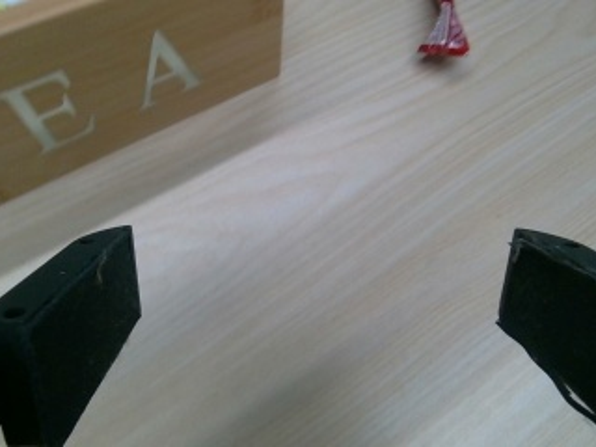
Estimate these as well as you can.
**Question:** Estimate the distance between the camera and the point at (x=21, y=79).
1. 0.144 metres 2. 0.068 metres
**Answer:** 1

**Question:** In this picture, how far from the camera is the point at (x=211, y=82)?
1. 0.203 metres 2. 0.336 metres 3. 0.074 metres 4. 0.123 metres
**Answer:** 1

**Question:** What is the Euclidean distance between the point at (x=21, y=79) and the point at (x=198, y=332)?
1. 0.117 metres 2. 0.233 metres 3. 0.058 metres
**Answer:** 1

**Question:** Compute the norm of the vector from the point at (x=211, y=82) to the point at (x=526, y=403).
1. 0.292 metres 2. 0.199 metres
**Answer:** 2

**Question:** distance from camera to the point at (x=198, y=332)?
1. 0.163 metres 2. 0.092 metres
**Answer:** 1

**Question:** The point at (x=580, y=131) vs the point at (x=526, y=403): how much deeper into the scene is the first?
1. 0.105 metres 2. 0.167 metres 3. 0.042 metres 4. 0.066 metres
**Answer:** 4

